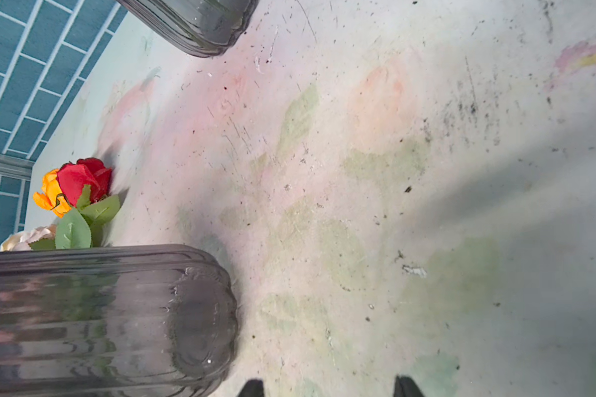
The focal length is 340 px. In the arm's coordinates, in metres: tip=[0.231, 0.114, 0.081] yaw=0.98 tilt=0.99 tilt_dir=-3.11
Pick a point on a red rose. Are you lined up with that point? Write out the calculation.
Red rose: at (89, 171)
Going straight down, the gripper lands at: (430, 362)
Gap right in the image: about -0.381 m
Gap up in the image: about 0.165 m
Image right, in the arm's axes = (cos(yaw), sin(yaw)) = (cos(0.98), sin(0.98)) = (0.557, 0.830)
Image up, in the arm's axes = (-sin(yaw), cos(yaw)) = (-0.830, 0.557)
Move = gap right * image right + gap up * image up = -0.381 * (0.557, 0.830) + 0.165 * (-0.830, 0.557) = (-0.349, -0.224) m
New position = tip + move = (0.231, 0.114) + (-0.349, -0.224) = (-0.118, -0.110) m
Length of the move = sqrt((-0.349)^2 + (-0.224)^2) = 0.415 m
Lined up (within 0.02 m)? 0.415 >= 0.02, so no
